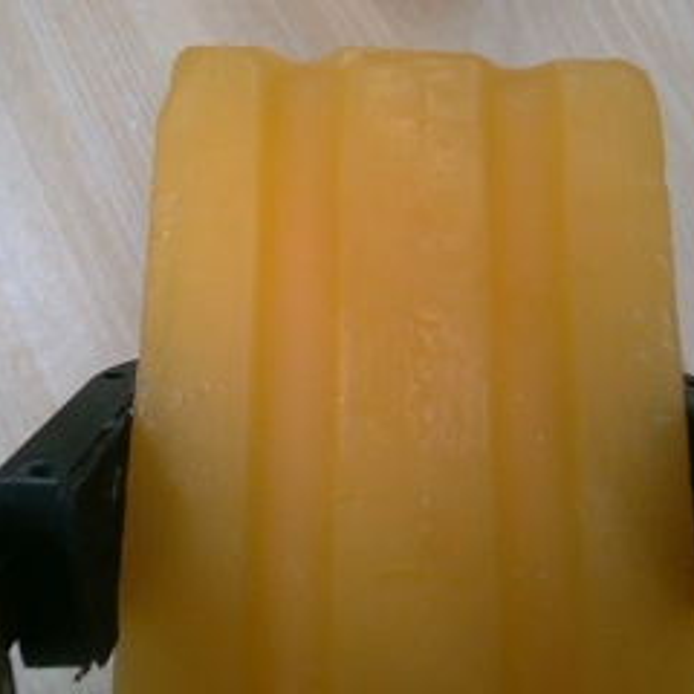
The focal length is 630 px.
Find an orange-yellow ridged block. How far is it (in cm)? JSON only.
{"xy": [412, 530], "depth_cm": 7.2}
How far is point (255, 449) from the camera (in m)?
0.07
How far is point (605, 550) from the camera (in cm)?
7.3
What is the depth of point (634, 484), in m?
0.07
